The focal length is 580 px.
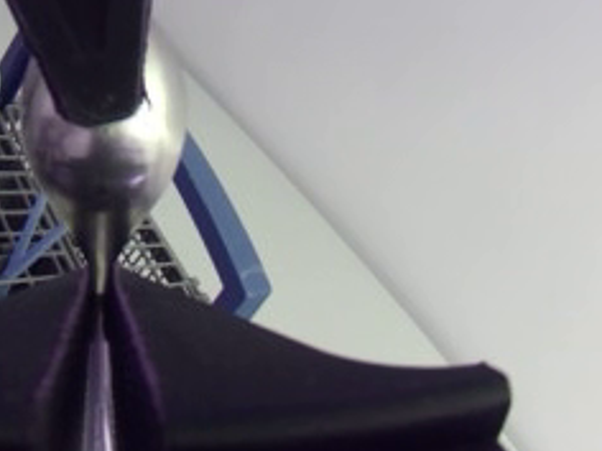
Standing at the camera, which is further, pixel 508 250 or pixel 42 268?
pixel 508 250

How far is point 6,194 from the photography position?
277 mm

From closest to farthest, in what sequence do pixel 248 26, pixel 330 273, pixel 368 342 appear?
pixel 368 342, pixel 330 273, pixel 248 26

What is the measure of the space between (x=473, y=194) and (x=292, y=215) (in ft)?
0.78

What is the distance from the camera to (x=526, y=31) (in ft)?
2.14

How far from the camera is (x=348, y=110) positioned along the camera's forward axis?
780mm

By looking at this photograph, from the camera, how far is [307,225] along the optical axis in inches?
29.76

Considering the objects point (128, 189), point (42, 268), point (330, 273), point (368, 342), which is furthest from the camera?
point (330, 273)

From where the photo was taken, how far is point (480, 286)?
741 millimetres

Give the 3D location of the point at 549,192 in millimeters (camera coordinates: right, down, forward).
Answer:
(316, -28, 681)

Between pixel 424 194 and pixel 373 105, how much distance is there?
13.5cm

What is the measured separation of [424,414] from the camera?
0.04m

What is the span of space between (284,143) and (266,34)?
161 millimetres

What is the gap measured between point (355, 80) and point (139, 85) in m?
0.71

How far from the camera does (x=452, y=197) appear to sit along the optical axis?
73.7 cm

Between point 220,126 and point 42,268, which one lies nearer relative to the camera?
point 42,268

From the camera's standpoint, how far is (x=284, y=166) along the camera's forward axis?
0.84 metres

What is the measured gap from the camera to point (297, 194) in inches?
31.64

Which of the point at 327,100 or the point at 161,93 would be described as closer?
the point at 161,93

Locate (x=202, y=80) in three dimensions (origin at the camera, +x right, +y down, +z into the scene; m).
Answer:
(-0.149, -0.225, 0.870)

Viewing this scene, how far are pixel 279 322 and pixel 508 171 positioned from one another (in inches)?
13.57

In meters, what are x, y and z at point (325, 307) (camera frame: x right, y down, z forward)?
(0.030, 0.091, 0.652)

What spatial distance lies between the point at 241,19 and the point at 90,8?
2.602 feet
